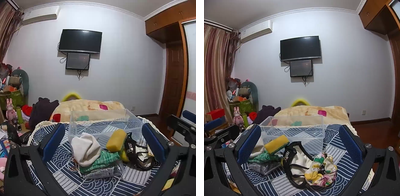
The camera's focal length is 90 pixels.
Judge whether point column 77, row 38 lies more than 0.8m away from the camera. Return a boolean.

True

Not the pixel distance, the real one: how far is point column 87, row 30 from point column 48, row 75? A rough figure will do. Use a full sentence.

The segment joining point column 87, row 30 and point column 48, row 75 has a length of 1.1m.

Tell me which of point column 112, row 61 and point column 114, row 114 sits nearer to the lens. Use a full sentence.

For point column 112, row 61 versus point column 114, row 114, closer to the camera is point column 114, row 114.

Distance of point column 174, row 65 from the lens? A rough figure will do. Use a full sentence.

Seen from the camera, point column 174, row 65 lies at a depth of 1.6m.

How far off is point column 174, row 65 from point column 114, row 114? A rough figure will do. Use a full sentence.

The actual distance between point column 114, row 114 and point column 174, row 65 is close to 2.2m.

How far are point column 77, row 38 and point column 112, row 61 from each other? A rough figure will do. Use a full sentence.

From point column 77, row 38 to point column 112, row 61 it is 0.8m.

Estimate the distance from the camera to point column 103, row 51. A rough figure will do. Tell me briefly.

From the lens, point column 103, row 51 is about 1.5m away.

